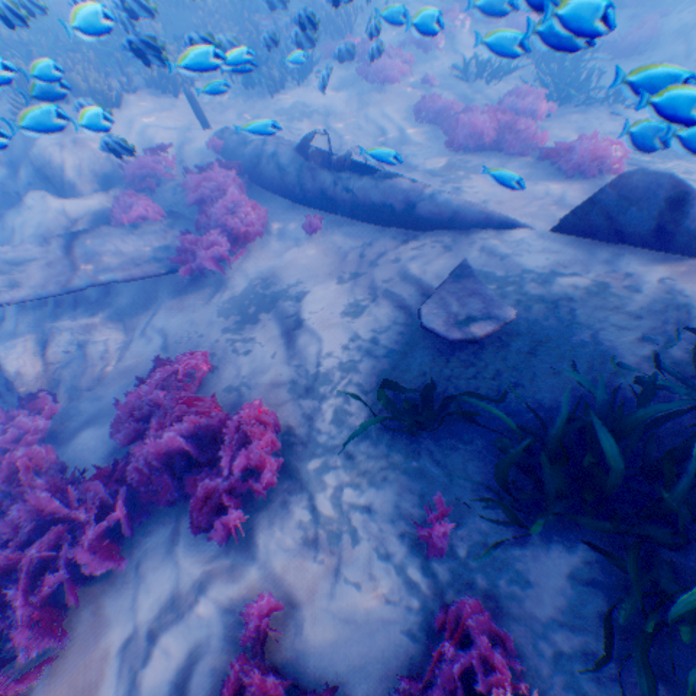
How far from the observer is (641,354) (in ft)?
14.9

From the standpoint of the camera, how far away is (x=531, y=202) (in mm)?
7594

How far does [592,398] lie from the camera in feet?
14.6

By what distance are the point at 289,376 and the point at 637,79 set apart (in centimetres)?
470

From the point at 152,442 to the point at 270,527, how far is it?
1.51 m

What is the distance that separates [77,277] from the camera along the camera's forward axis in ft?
25.1

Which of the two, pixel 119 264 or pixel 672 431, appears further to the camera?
pixel 119 264

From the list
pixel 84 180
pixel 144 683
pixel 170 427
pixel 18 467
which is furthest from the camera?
pixel 84 180

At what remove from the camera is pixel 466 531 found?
4.04 meters

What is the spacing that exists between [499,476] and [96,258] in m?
7.57

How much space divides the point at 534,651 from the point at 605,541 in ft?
3.25

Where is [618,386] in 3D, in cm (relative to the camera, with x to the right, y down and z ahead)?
(259, 37, 442)

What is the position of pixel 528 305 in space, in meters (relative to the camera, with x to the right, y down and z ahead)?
(2.14, -0.51, 5.48)

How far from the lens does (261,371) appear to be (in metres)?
6.06

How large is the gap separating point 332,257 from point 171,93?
342 inches

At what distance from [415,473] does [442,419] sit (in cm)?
69

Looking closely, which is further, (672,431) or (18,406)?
(18,406)

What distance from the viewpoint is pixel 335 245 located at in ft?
26.4

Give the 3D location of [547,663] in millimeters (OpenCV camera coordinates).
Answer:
(1447, 2287, 3373)

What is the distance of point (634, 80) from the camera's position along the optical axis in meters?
4.25

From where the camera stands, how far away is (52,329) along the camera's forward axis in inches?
317

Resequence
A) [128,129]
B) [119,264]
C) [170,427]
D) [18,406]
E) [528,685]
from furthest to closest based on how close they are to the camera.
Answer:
[128,129], [119,264], [18,406], [170,427], [528,685]

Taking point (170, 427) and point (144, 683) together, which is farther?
point (170, 427)
